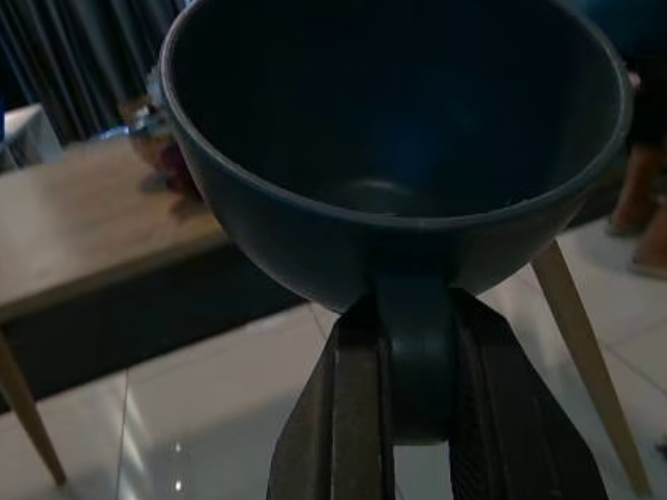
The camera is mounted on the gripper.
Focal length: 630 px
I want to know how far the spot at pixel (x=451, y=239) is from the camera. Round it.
roughly 9 centimeters
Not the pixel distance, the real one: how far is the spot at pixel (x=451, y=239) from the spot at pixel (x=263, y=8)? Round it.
roughly 8 centimeters
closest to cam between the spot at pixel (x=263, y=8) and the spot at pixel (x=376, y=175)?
the spot at pixel (x=263, y=8)
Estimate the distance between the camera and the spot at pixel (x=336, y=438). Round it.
roughly 7 centimeters
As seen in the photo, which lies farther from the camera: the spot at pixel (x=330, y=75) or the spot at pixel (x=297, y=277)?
the spot at pixel (x=330, y=75)
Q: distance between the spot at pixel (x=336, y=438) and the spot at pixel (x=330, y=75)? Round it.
roughly 11 centimeters
